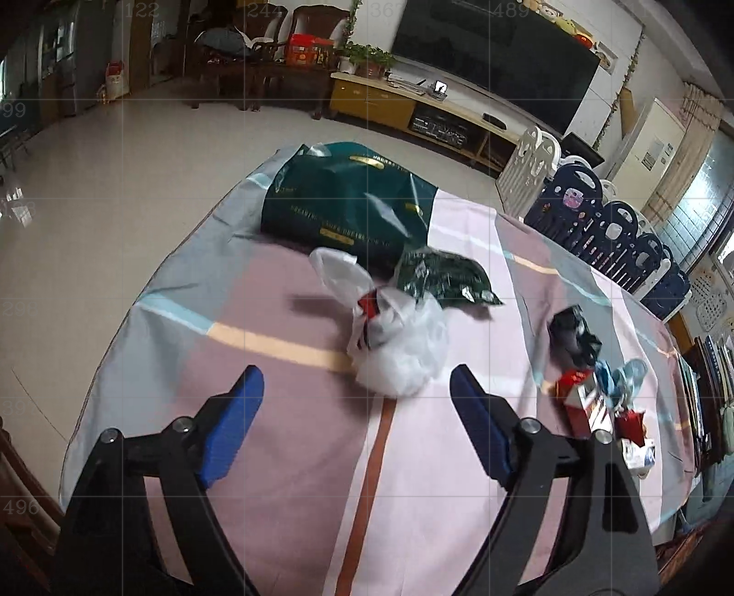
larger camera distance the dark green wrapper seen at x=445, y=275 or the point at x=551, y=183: The point at x=551, y=183.
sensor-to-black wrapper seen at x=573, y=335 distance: 24 centimetres.
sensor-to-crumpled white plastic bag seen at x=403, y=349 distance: 16 centimetres.
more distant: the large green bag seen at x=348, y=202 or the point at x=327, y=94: The point at x=327, y=94.
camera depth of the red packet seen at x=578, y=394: 20 centimetres.
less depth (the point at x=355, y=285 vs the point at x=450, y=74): The point at x=355, y=285.
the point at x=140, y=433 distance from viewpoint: 12 centimetres.
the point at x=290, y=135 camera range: 160 centimetres.
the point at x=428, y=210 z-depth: 24 centimetres.
